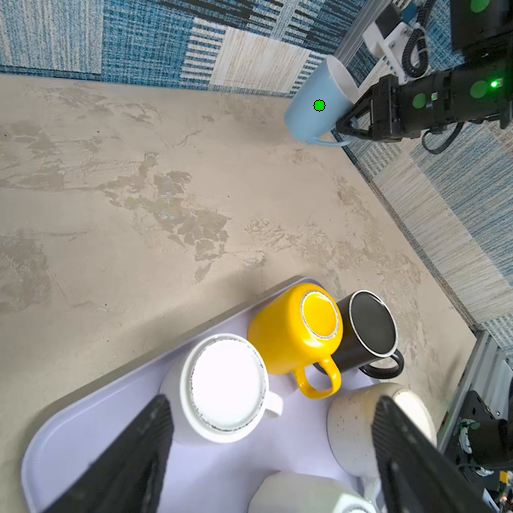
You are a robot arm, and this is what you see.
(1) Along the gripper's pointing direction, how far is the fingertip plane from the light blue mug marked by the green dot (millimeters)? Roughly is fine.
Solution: 394
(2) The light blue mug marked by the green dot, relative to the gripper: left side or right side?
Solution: right
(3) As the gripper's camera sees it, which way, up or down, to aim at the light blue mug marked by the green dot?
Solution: up
